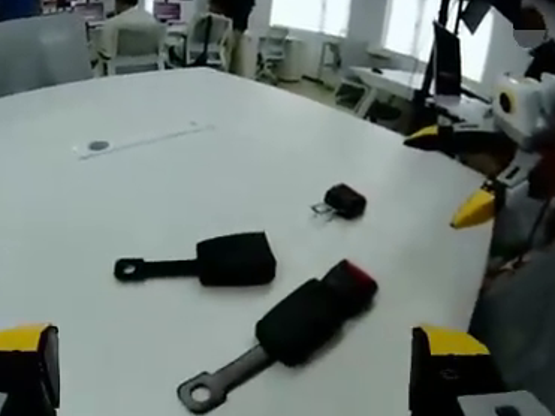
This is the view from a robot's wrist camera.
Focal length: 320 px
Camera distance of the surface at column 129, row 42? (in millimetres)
1923 millimetres
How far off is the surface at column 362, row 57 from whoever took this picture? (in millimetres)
4091 millimetres
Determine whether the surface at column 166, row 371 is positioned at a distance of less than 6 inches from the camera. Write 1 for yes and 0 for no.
0
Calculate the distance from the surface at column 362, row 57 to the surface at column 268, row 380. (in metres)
4.657 metres
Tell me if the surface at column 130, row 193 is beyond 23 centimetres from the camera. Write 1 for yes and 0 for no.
1
